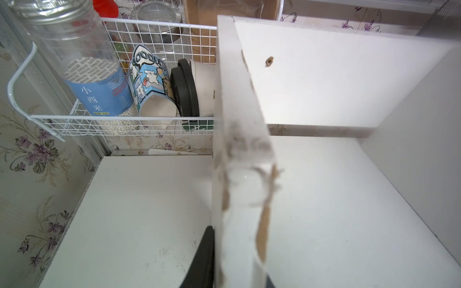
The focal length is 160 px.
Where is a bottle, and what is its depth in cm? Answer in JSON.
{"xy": [63, 24], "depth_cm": 13.4}
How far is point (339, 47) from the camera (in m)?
0.118
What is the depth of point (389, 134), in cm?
16.6
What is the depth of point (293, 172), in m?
0.157
